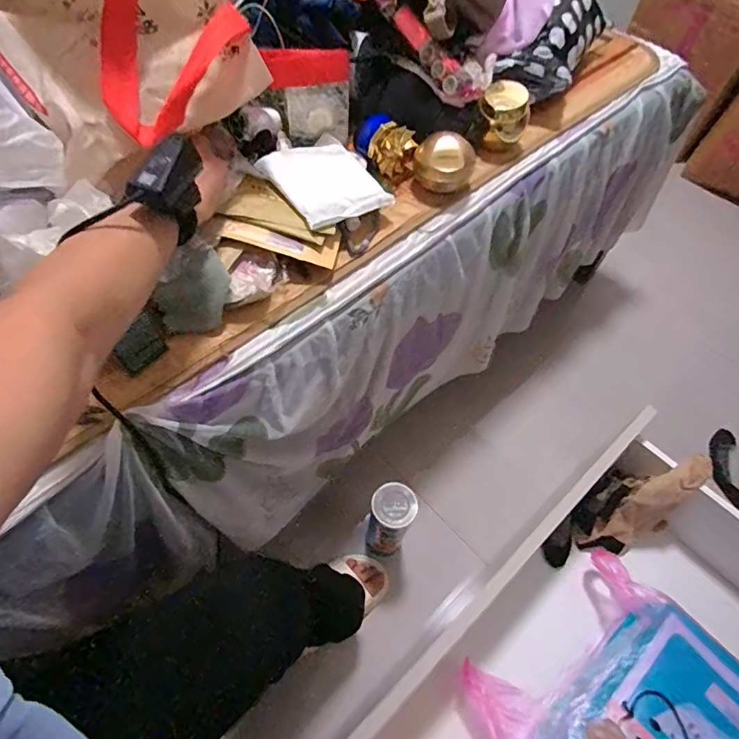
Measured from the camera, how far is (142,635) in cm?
51.7

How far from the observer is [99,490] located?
407 mm

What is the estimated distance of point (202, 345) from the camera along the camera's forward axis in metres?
0.467

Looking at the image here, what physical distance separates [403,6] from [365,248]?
31.5 cm

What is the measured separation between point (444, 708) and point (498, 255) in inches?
26.03

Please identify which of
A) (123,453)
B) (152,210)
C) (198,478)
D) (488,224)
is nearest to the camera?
(152,210)

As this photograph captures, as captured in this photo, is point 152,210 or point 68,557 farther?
point 68,557

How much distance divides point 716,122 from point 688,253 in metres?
0.360

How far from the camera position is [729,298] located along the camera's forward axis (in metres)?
1.394

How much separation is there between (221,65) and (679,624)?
904mm

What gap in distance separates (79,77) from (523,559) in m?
0.717

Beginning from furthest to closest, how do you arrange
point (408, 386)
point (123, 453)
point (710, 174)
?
point (710, 174)
point (408, 386)
point (123, 453)

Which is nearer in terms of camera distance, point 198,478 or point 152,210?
point 152,210

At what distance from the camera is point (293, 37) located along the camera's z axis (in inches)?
22.80

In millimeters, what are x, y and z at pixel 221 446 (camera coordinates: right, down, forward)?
(-156, 81, 483)

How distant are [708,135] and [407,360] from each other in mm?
1333

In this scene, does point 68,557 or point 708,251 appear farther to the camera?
point 708,251

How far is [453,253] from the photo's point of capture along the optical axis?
59.9 cm

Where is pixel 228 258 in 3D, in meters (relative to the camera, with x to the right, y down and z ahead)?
(-0.150, -0.117, 0.495)

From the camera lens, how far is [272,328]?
0.491 metres

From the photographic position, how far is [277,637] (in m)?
0.623

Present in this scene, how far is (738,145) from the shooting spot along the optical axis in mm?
1310

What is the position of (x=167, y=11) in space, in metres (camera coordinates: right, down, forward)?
(-0.194, -0.343, 0.452)
